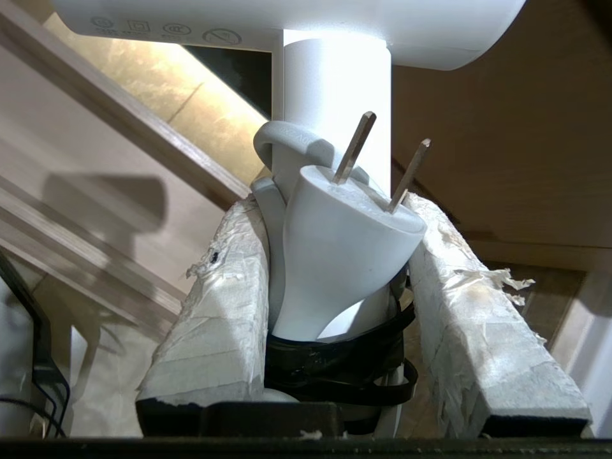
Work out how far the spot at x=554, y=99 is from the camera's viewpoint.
0.341 metres
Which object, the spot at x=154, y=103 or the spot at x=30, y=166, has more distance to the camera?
the spot at x=154, y=103
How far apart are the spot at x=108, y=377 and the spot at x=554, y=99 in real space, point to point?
0.847 metres
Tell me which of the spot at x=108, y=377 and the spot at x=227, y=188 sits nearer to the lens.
the spot at x=227, y=188
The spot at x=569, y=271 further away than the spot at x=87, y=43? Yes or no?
no
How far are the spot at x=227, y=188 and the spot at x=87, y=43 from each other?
0.480 metres
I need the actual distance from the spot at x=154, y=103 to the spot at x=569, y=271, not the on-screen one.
0.778 metres
